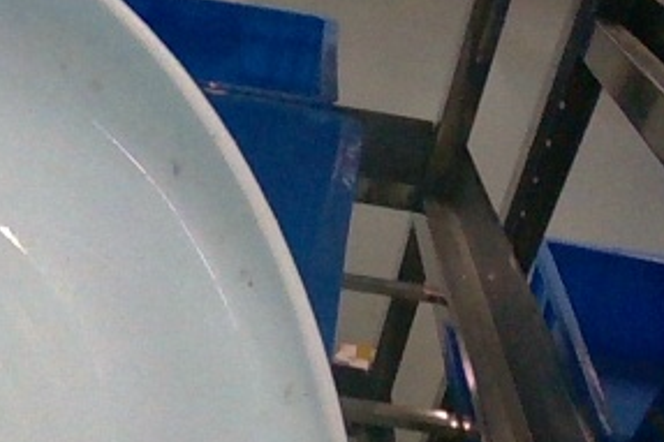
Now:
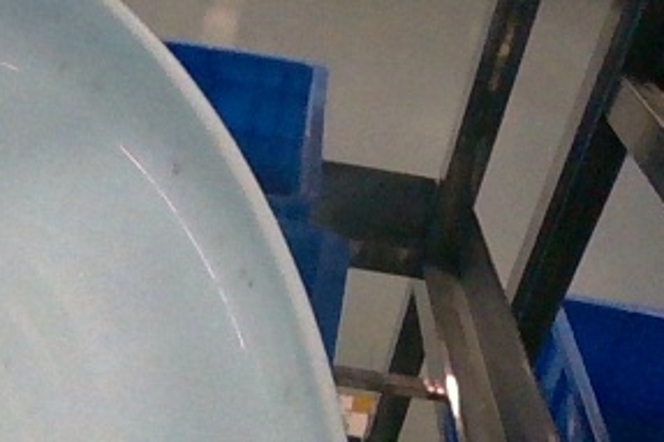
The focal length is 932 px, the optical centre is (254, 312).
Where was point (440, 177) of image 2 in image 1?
[436, 119]
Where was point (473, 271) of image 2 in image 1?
[469, 205]
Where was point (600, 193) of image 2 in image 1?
[578, 130]
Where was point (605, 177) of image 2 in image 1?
[582, 115]
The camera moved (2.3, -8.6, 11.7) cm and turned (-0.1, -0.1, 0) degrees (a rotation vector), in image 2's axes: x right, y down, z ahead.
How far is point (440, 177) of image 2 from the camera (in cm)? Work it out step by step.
In image 1: (436, 119)
Lens distortion: small
Without the rotation = (436, 119) rotated by (0.1, 0.1, 0) degrees = (438, 117)
Shift in y = 117 − 177 = -60 px
Pixels from centre = 117 − 312 = -195 px
Depth = (focal length × move down − pixels from centre × move ahead) ÷ shift = (932 × (-8.6) − (-195) × 11.7) ÷ (-60) = (-8015.2 − (-2281.5)) ÷ (-60) = -5733.7 ÷ (-60) = 95.6 cm
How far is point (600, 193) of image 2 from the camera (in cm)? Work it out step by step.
In image 1: (578, 130)
Lens distortion: small
Without the rotation = (578, 130) rotated by (0.1, 0.1, 0) degrees = (580, 128)
Shift in y = 128 − 193 = -65 px
Pixels from centre = 128 − 312 = -184 px
Depth = (focal length × move down − pixels from centre × move ahead) ÷ shift = (932 × (-8.6) − (-184) × 11.7) ÷ (-65) = (-8015.2 − (-2152.8)) ÷ (-65) = -5862.4 ÷ (-65) = 90.2 cm
